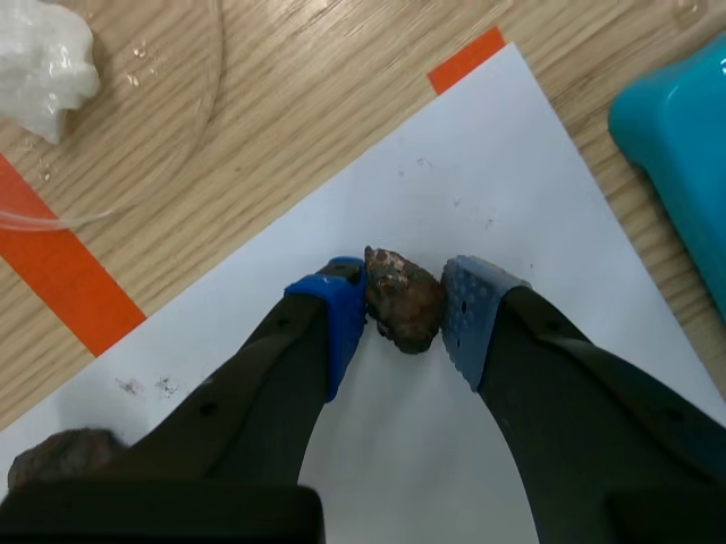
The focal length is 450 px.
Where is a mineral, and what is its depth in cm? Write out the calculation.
Pixel: (403, 300)
Edge pixels: (365, 300), (446, 300)
Size in pixels = 446 − 365 = 81 px
True size ≈ 2.3 cm
Depth = focal length × true size ÷ size in pixels = 450 × 2.3 ÷ 81 = 12.8 cm
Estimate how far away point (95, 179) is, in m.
0.113
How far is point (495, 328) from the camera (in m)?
0.107
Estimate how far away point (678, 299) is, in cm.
11.8
